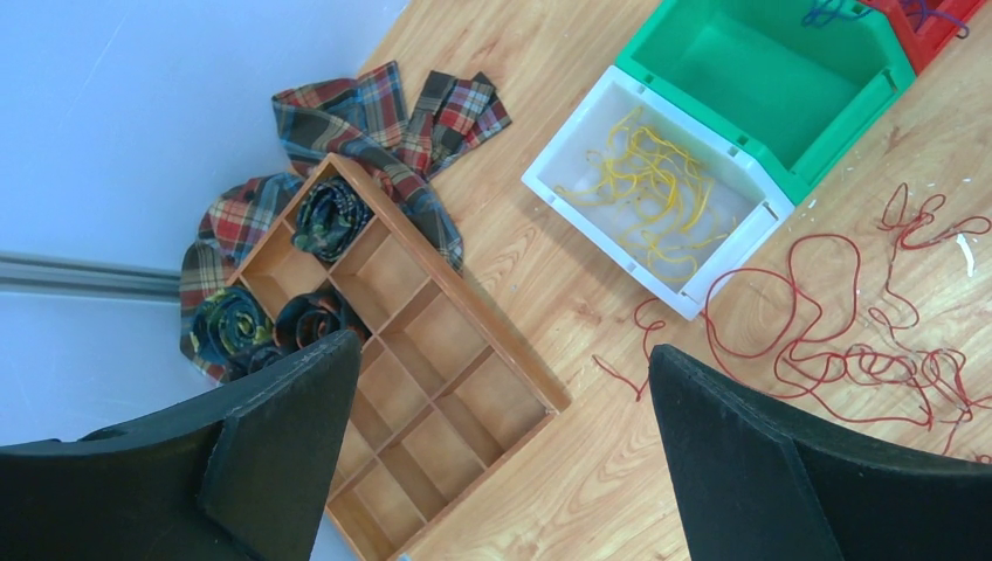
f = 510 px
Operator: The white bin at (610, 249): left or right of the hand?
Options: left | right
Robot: right
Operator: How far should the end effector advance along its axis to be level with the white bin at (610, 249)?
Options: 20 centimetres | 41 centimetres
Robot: 20 centimetres
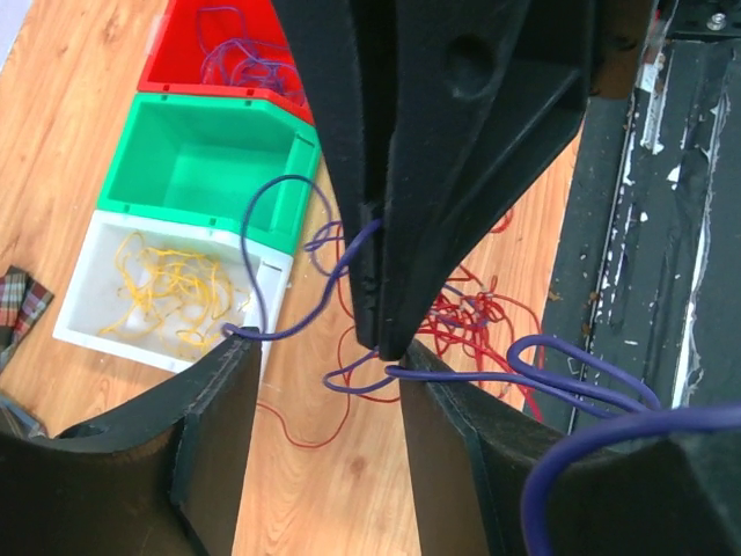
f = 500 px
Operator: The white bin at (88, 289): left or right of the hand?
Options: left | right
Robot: left
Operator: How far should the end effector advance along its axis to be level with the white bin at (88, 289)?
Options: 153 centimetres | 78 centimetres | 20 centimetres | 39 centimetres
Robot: 20 centimetres
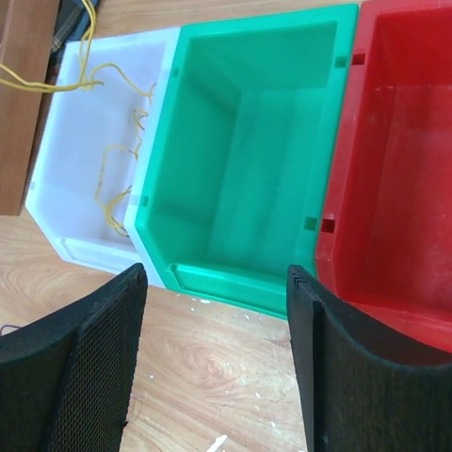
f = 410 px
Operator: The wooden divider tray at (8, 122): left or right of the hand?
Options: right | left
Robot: left
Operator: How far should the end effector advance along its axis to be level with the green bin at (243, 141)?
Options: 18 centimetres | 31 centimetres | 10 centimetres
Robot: 18 centimetres
